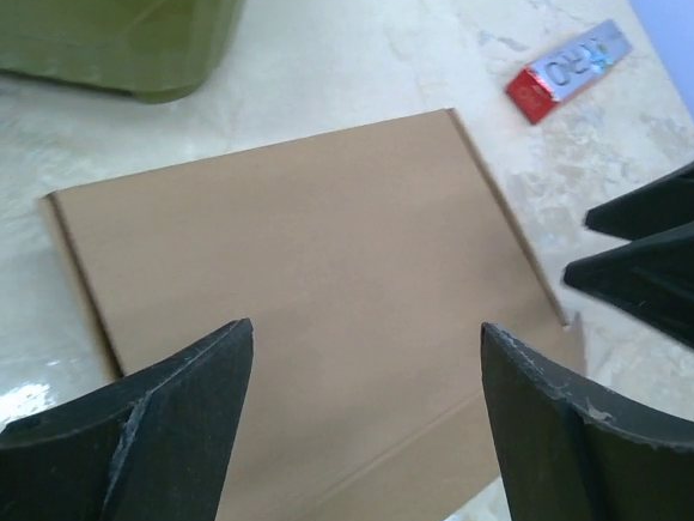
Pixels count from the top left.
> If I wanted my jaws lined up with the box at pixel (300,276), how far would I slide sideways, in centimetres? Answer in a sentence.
Relative to the jaws, the side-to-side position of the box is 3.9 centimetres left.
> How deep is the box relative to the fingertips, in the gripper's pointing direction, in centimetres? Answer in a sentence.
Along the tool axis, the box sits beyond the tool tip by 7.8 centimetres.
